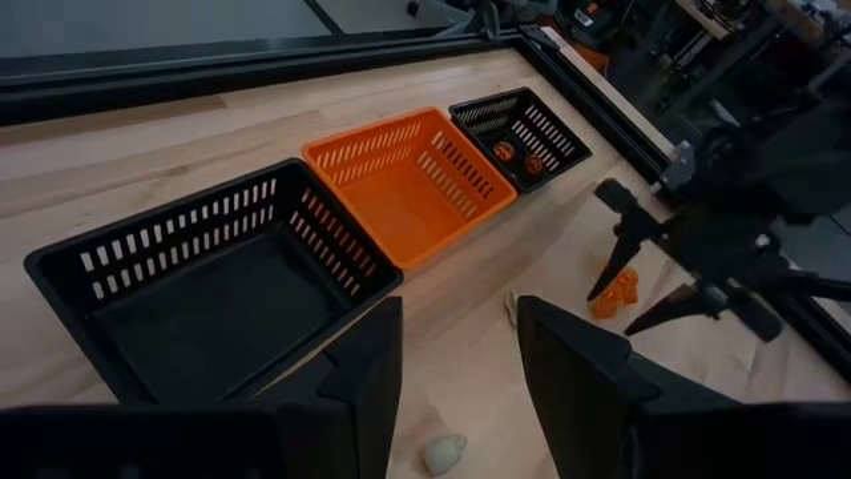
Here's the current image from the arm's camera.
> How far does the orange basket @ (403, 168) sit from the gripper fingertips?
That's about 31.6 cm.
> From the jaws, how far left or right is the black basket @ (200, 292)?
Approximately 15.4 cm left.
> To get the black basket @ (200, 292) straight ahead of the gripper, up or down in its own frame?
Go down.
